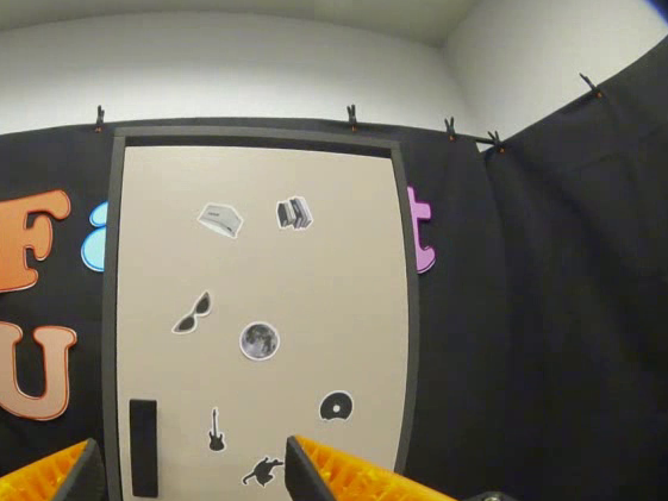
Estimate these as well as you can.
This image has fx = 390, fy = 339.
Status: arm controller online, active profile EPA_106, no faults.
Which one is more in the foreground, the dark vertical handle seen at (143,448) or the spot seen at (260,375)? Answer: the dark vertical handle
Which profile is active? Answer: The active profile is EPA_106.
I'm trying to tell which is farther from the camera, pixel (362,260) or pixel (269,75). Answer: pixel (269,75)
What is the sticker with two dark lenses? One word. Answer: Sunglasses
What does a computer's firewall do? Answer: Filters network traffic
Between the dark vertical handle seen at (143,448) and the spot seen at (260,375), how far is it? Answer: around 144 mm
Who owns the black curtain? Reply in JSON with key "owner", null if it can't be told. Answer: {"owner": null}
How far is pixel (85,96) beyond pixel (111,395) as seen from the camera? Answer: around 891 mm
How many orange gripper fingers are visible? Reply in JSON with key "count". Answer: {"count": 2}
